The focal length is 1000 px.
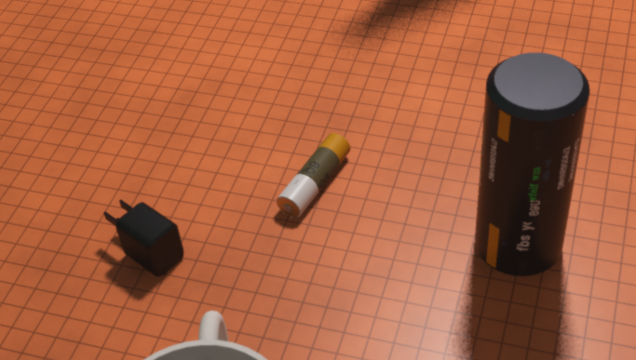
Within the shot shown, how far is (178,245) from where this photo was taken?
1.999 feet

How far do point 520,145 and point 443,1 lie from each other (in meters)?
0.298

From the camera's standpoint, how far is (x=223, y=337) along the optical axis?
1.725ft

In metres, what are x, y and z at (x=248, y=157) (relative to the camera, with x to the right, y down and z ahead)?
(-0.047, -0.015, 0.679)

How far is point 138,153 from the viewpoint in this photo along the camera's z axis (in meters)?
0.689

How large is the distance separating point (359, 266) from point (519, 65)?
163 millimetres

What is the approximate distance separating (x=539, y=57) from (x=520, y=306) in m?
0.149

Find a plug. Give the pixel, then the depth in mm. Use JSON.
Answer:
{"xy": [148, 237], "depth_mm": 591}

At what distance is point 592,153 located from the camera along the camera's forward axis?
2.164ft

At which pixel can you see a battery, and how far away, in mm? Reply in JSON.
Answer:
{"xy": [313, 175], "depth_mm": 639}

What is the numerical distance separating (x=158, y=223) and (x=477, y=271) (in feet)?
0.634

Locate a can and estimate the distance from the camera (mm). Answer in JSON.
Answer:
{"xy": [529, 161], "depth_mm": 519}

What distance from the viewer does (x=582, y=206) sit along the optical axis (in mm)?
628

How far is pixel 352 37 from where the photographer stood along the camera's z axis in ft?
2.498

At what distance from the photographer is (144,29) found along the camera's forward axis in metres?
0.786

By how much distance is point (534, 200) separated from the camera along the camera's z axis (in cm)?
54.0

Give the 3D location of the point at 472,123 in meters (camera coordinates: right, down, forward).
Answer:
(0.107, -0.039, 0.688)
